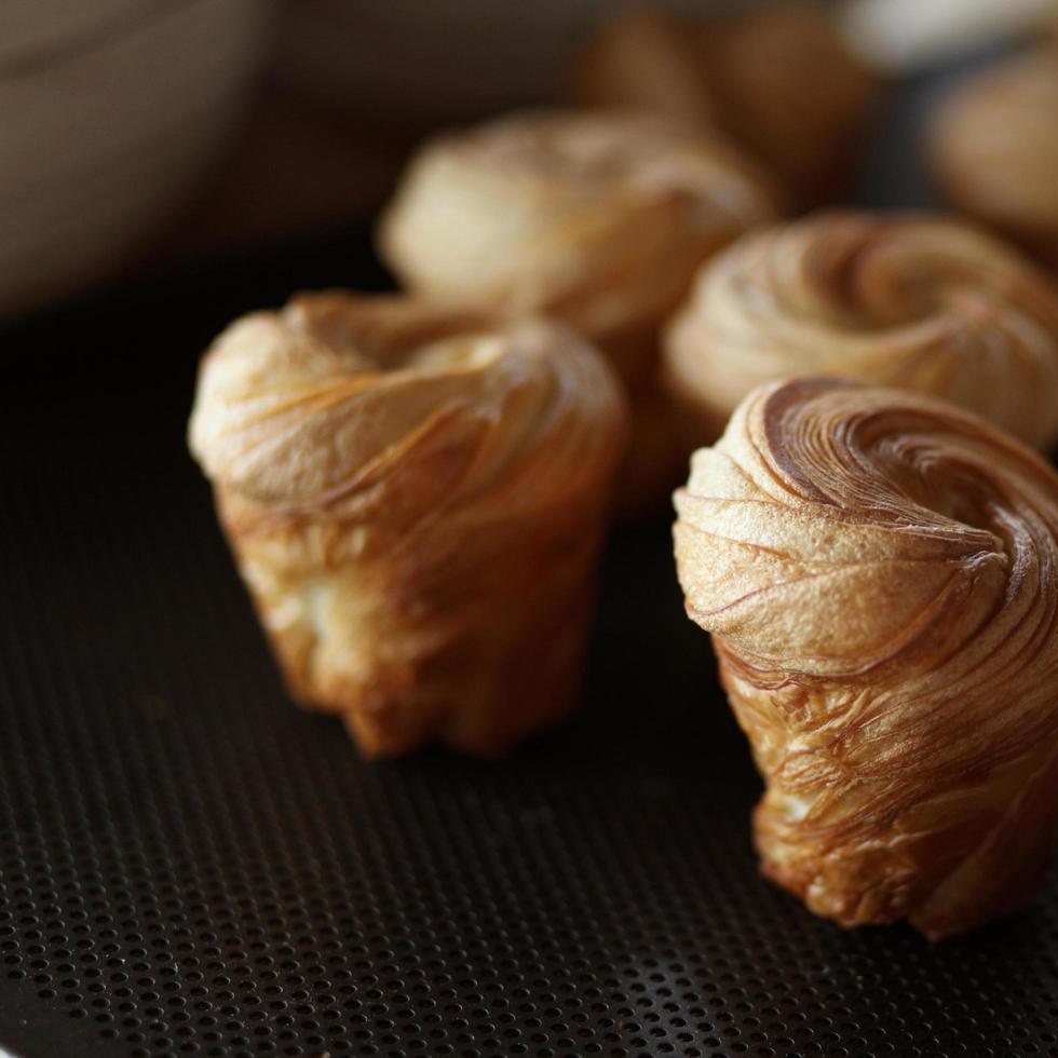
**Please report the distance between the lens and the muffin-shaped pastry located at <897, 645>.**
The muffin-shaped pastry located at <897, 645> sits about 0.402 m away.

